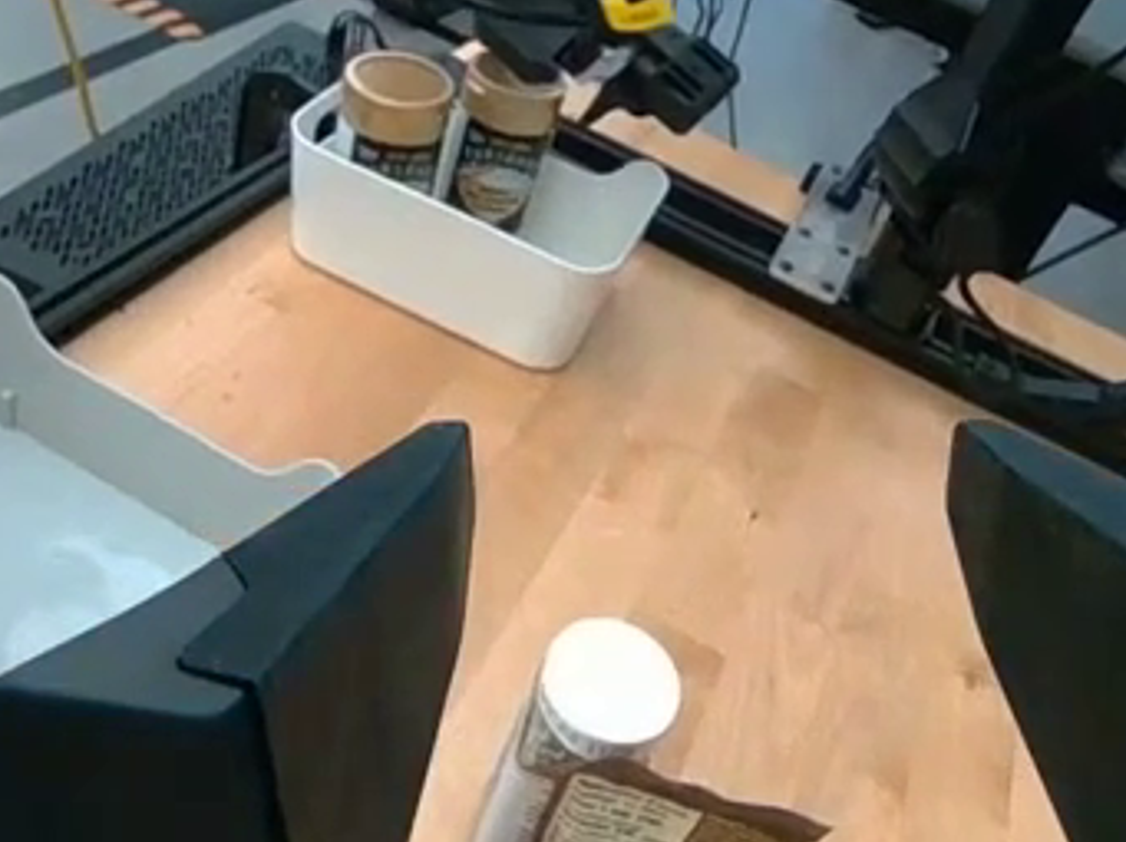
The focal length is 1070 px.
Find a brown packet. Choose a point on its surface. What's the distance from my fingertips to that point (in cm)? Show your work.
Where the fingertips would meet: pixel (706, 485), depth ≈ 11.0 cm
Brown packet: pixel (638, 827), depth ≈ 31.8 cm
Ahead = object depth - fingertip depth = 31.8 - 11.0 = 20.8 cm
Right of the fingertips ≈ -0.1 cm
Down from the fingertips ≈ 13.9 cm
Distance = sqrt(ahead^2 + right^2 + down^2) = sqrt(20.8^2 + (-0.1)^2 + 13.9^2) = 25.0 cm
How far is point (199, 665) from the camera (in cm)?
6.1
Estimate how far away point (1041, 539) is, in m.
0.087
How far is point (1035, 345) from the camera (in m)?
0.741
